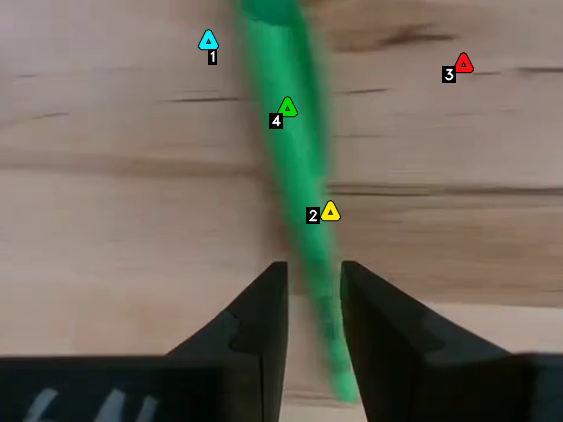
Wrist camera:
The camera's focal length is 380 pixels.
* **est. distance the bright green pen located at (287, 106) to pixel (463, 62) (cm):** 4.9
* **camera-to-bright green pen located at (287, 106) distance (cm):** 9.5
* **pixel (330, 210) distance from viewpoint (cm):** 11.6
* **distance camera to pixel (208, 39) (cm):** 9.7
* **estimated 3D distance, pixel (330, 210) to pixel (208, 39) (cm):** 5.8
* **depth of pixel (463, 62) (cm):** 10.0
